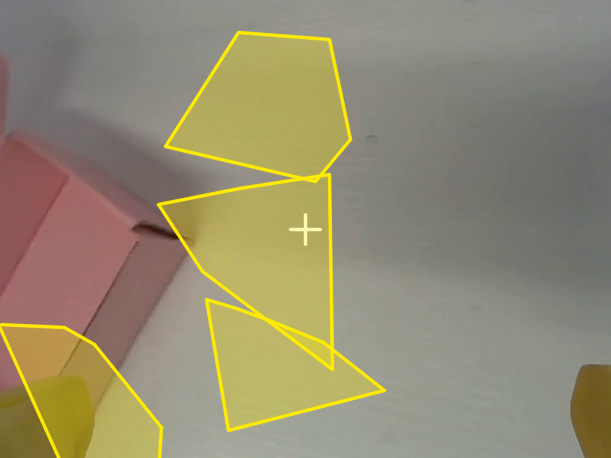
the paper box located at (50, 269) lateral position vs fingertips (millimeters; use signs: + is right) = -151
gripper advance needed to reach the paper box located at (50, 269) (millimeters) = 152
